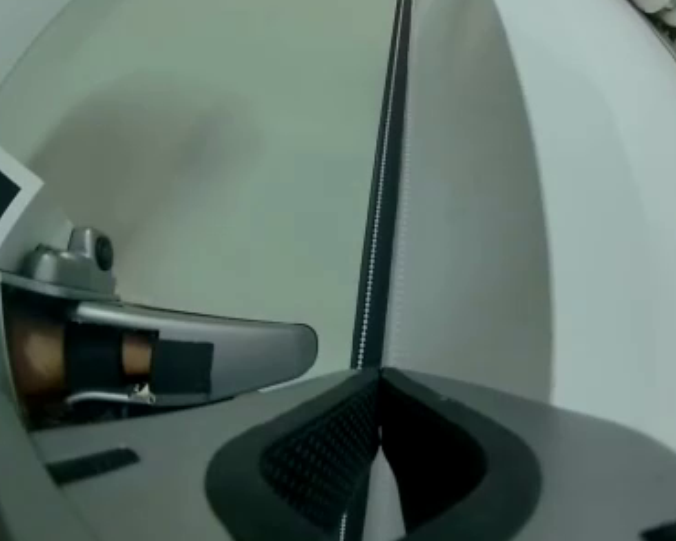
shallower of point [494, 247] and point [158, 169]	Point [494, 247].
farther one between point [485, 287] and point [510, 386]	Point [485, 287].
point [359, 346] depth value	11 inches.
depth reading for point [585, 234]	3 inches.
range to point [243, 37]	13 inches.
